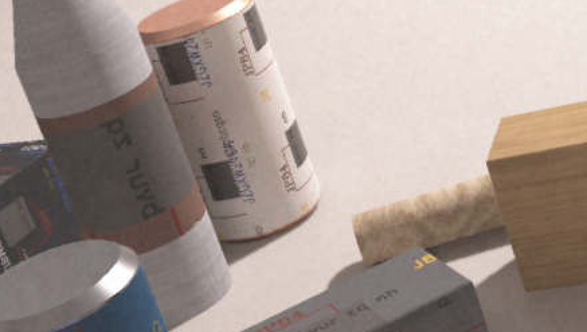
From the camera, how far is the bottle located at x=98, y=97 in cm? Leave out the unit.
62
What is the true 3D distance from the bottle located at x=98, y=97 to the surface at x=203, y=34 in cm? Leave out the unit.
8
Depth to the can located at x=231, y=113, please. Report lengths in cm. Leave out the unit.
69
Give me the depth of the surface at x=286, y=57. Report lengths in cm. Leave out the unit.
101
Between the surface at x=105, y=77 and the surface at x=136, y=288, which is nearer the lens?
surface at x=136, y=288
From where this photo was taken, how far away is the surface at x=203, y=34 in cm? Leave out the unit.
68
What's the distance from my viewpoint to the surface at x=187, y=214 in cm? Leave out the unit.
65
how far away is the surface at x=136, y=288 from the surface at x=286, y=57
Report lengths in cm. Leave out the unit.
64
